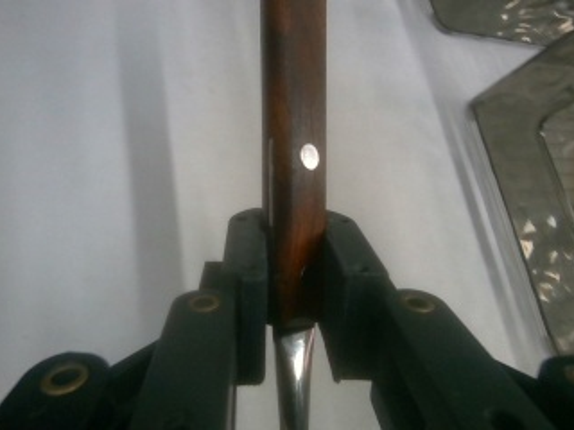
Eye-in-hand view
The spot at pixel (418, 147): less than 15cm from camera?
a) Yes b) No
b
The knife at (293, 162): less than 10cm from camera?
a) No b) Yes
b
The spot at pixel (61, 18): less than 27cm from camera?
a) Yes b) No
a
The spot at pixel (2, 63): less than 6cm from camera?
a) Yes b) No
b
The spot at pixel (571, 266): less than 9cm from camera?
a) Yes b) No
b
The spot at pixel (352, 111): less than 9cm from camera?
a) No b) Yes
a
